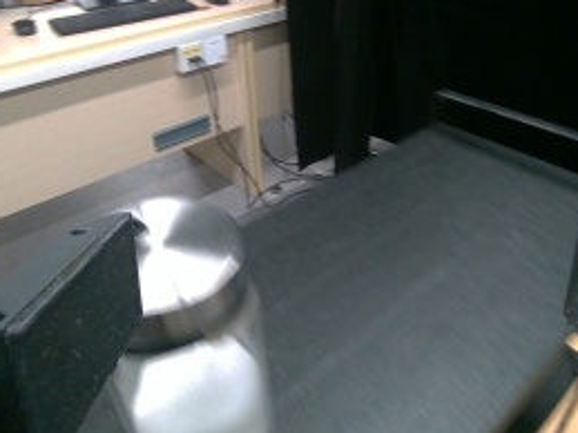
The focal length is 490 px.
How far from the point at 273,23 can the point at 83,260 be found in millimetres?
1772

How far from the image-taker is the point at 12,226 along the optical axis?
1.996m

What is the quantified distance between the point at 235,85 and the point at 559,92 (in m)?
1.087

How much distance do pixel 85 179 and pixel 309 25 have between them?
0.893 metres

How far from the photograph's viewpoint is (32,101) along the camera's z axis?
138.0 cm

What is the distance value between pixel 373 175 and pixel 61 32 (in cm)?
140.0

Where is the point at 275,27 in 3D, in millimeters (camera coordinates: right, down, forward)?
(-48, -695, 1767)

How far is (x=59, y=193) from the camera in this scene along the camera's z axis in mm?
1570

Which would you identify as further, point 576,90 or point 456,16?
point 456,16

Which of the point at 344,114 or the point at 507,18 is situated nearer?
the point at 507,18

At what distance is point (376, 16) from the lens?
4.859 feet

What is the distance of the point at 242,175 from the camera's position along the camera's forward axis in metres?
2.214

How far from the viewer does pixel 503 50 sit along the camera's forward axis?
1237mm

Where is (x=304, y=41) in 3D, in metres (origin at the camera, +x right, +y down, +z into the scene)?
(0.053, -0.587, 1.607)

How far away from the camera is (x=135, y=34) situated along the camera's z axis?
57.88 inches

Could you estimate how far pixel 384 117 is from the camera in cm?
169.2

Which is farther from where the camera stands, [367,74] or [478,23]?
[367,74]
